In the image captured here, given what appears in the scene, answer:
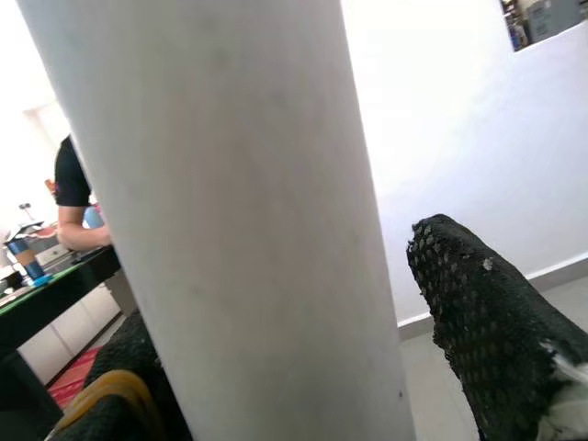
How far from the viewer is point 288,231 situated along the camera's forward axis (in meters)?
0.049

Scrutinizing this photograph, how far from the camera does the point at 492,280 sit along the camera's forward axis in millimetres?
67

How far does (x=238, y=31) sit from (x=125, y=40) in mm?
13

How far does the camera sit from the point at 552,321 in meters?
0.059

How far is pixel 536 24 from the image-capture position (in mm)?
1043

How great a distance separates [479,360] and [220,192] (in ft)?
0.185

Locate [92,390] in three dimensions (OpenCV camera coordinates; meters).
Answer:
(-0.031, 0.027, 0.057)

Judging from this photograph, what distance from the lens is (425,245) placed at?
87mm

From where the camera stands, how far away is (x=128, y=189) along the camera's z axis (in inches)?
1.93

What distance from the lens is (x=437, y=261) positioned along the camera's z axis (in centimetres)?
8.2

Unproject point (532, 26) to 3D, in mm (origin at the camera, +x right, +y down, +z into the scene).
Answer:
(675, -537, 1045)

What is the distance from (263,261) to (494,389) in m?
0.048

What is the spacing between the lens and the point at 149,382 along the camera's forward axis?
6.2cm

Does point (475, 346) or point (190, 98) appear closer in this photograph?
point (190, 98)

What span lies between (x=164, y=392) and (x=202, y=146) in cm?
4.4

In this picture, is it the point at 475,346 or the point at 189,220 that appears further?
the point at 475,346

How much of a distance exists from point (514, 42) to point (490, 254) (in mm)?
1256

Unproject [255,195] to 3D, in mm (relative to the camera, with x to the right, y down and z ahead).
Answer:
(-5, -2, 45)

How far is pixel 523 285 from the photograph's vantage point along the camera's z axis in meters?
0.066

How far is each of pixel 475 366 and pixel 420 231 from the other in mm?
33
